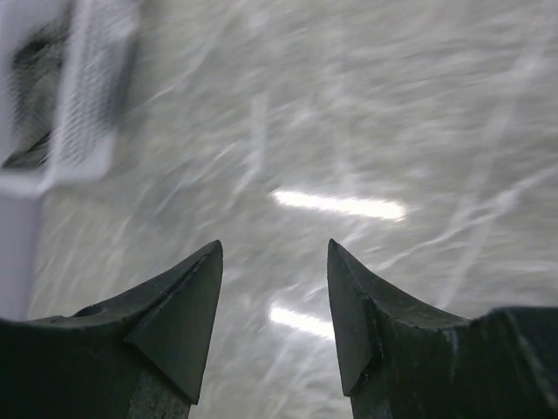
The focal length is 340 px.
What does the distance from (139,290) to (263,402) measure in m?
0.355

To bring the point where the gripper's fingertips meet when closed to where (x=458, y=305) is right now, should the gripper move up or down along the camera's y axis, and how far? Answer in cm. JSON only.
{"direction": "down", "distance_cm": 6.8}

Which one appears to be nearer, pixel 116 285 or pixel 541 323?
pixel 541 323

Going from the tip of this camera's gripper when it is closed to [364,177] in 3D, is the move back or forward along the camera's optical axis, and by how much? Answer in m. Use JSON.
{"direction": "forward", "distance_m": 0.198}

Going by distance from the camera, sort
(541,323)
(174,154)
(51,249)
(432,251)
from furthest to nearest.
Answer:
(51,249)
(174,154)
(432,251)
(541,323)

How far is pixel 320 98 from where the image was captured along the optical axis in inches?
14.80

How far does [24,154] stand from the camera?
61.0 cm

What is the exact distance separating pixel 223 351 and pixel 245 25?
15.96 inches

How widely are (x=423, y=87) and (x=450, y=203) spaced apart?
4.48 inches

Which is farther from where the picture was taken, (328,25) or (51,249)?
(51,249)

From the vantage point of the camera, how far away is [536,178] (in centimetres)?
27.9

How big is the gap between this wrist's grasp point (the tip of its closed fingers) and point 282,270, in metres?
0.241

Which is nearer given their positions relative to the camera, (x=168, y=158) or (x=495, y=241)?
(x=495, y=241)

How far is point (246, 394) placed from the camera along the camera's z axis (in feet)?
1.302

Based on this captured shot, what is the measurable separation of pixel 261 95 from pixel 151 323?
37.5 centimetres

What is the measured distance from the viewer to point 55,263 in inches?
23.47

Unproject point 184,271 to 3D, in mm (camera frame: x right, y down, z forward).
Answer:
(-32, 20, 107)

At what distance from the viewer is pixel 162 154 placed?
48.6 centimetres

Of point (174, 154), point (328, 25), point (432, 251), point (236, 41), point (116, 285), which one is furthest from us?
point (116, 285)

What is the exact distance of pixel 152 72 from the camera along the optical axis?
19.99 inches

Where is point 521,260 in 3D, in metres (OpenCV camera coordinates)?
(0.195, 0.044, 0.281)

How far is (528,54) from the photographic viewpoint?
0.287m

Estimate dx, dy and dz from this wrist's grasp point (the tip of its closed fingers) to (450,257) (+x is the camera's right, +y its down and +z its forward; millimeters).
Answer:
(153, 26, 157)

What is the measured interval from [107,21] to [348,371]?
615 mm

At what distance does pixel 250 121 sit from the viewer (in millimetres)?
418

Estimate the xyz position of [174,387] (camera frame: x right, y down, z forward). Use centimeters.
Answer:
(-2.9, 4.7, 8.8)

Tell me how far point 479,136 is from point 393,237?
0.117 m
